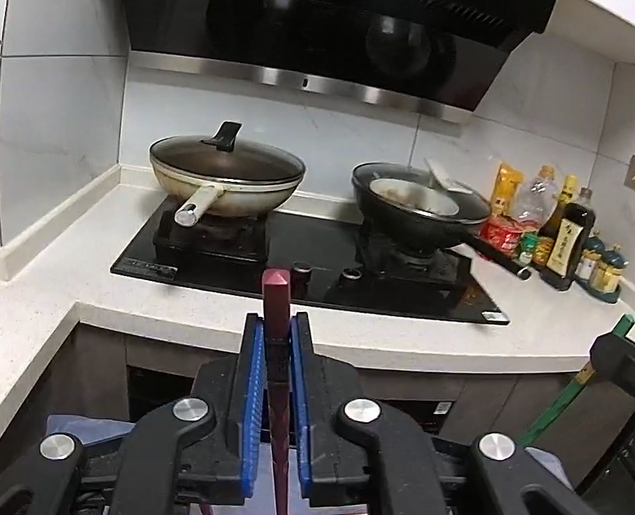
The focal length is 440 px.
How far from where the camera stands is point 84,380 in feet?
2.22

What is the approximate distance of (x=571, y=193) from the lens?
1.01 metres

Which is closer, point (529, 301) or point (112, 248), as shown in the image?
point (112, 248)

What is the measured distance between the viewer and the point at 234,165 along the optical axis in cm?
80.0

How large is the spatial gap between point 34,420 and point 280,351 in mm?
587

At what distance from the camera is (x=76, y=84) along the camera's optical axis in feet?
2.36

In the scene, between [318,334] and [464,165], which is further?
[464,165]

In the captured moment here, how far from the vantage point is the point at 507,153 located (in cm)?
116.8

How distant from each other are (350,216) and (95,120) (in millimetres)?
697

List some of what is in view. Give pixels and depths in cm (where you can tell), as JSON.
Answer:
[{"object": "dark pan", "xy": [418, 199]}, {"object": "bottles", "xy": [552, 227], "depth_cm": 106.2}, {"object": "lidded wok", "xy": [226, 177], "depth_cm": 75.3}]

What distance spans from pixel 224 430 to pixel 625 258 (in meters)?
1.34

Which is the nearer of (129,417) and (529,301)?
(129,417)

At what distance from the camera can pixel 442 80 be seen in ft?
3.15

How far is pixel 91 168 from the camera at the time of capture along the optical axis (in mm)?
898

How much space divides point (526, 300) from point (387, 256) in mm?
356

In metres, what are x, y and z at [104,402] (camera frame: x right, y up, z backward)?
(-0.382, -0.276, -0.702)

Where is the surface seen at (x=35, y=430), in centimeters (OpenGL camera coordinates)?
(-39.9, -26.6, -50.0)

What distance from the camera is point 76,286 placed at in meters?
0.62
